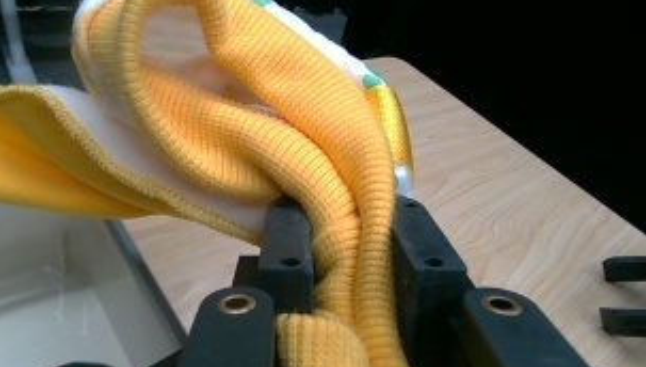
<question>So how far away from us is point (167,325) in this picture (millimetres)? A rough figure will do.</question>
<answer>196 mm</answer>
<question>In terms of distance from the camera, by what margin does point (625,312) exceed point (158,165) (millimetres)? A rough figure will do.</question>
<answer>271 mm</answer>
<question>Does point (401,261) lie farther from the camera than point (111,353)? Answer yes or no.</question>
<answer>no</answer>
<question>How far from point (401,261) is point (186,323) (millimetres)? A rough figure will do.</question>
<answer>244 mm</answer>
